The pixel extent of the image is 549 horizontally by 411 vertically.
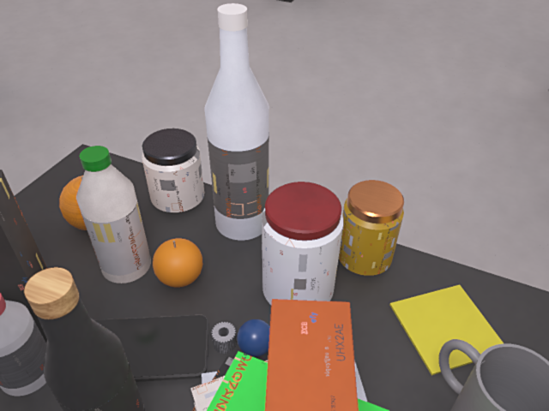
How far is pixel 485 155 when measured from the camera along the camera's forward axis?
2.05 meters

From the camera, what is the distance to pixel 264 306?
59.5 cm

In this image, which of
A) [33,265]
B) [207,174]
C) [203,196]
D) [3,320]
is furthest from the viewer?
[207,174]

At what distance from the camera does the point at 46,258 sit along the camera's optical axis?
0.65m

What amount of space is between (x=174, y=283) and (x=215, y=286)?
5.4cm

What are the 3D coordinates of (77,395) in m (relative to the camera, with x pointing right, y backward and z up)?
(-0.146, -0.365, -0.141)

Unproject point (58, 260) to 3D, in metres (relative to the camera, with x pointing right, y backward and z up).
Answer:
(-0.283, -0.645, -0.073)

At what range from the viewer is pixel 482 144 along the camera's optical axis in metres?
2.11

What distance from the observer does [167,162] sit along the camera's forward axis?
65.1cm

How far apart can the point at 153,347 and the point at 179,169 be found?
9.29 inches

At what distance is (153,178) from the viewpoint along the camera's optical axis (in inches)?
26.52

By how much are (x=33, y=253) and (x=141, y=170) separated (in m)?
0.27

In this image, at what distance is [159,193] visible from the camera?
689 mm

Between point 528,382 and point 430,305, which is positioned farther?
point 430,305

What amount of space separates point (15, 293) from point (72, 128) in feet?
6.03

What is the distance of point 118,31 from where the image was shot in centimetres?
295.2

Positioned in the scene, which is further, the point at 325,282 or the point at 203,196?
the point at 203,196
